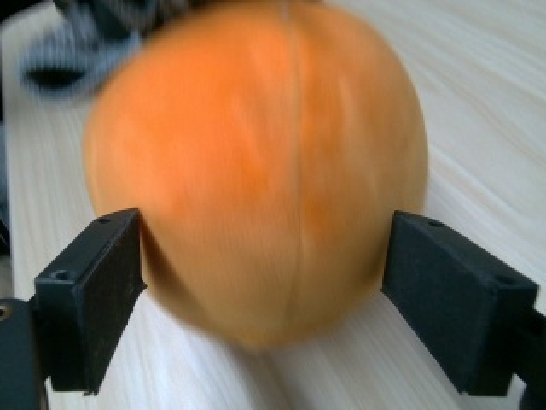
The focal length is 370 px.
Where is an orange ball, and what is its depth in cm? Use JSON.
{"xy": [258, 161], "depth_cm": 9.0}
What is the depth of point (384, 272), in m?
0.103
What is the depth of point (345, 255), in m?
0.091
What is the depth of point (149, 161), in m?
0.111
